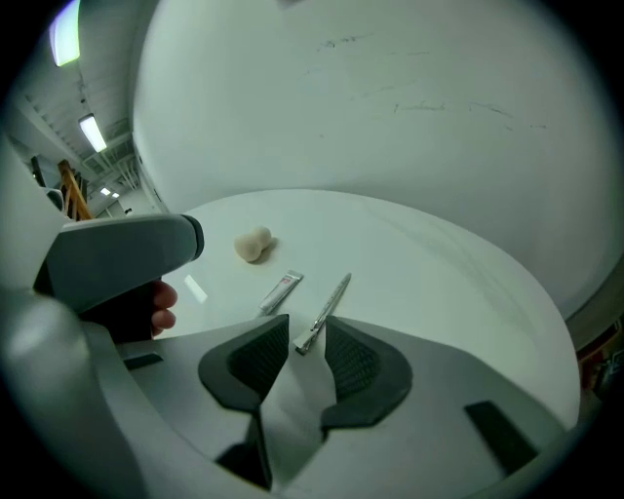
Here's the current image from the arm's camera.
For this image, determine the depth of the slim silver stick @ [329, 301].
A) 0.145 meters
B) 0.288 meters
A
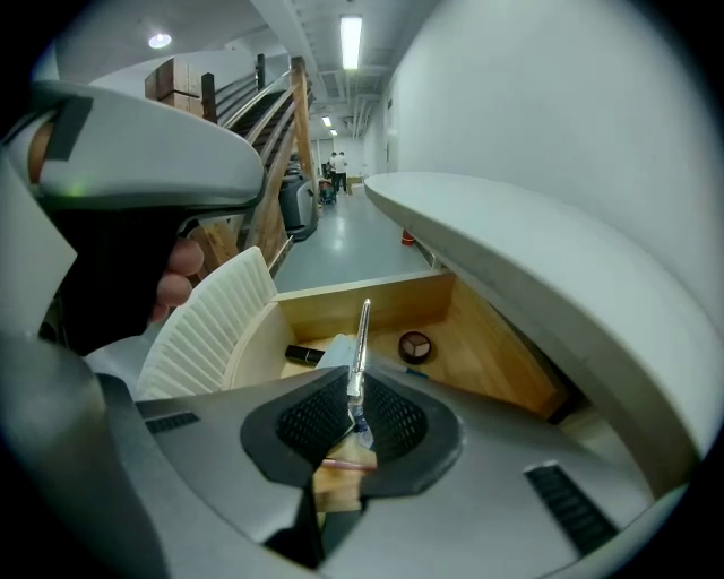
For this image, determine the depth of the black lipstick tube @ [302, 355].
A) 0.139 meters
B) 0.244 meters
B
